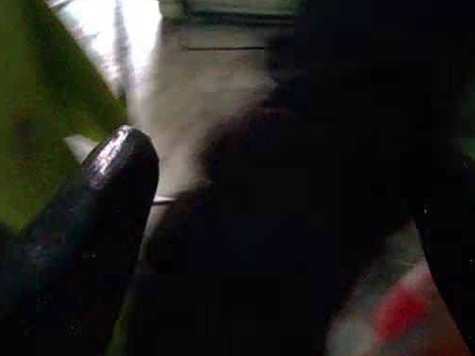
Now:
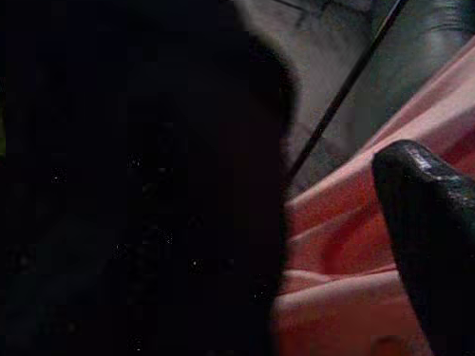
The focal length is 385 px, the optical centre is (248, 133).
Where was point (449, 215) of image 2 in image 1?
on the gripper
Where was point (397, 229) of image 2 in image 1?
on the gripper
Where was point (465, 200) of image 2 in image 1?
on the gripper
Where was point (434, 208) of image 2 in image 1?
on the gripper
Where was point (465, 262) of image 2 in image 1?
on the gripper
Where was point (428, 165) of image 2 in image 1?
on the gripper
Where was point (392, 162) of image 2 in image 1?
on the gripper
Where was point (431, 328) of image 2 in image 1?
on the gripper
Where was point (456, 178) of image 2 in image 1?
on the gripper
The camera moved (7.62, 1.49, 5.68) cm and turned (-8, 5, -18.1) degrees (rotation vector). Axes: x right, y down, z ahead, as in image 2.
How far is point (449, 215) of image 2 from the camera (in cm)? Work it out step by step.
Match in image 1: it moves with the camera, so can't triangulate
Depth by eye: about 6.7 cm
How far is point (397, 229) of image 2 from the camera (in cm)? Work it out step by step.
Match in image 1: it moves with the camera, so can't triangulate
Depth by eye: about 8.7 cm
